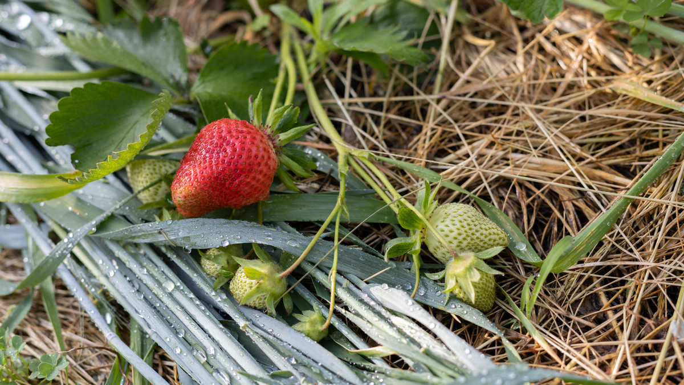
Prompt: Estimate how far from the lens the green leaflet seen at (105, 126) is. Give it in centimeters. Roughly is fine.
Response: 18

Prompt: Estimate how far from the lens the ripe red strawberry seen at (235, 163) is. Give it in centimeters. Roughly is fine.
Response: 15

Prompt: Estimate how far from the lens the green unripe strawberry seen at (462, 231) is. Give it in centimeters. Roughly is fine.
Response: 15

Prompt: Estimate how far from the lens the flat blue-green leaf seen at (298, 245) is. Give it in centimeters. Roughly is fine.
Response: 16

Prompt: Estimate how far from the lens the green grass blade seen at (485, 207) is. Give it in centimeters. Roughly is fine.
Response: 17

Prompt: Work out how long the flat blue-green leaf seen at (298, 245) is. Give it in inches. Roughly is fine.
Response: 5

